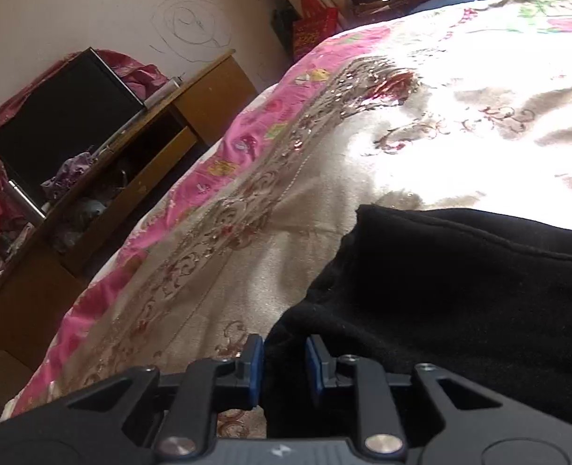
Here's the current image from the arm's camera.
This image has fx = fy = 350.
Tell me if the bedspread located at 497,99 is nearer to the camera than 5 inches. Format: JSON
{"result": false}
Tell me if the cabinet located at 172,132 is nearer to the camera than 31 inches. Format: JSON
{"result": false}
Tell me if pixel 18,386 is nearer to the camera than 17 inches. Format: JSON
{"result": false}
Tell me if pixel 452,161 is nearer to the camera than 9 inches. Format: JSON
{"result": false}
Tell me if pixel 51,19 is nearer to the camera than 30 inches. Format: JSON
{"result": false}
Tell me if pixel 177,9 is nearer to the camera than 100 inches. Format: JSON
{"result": true}
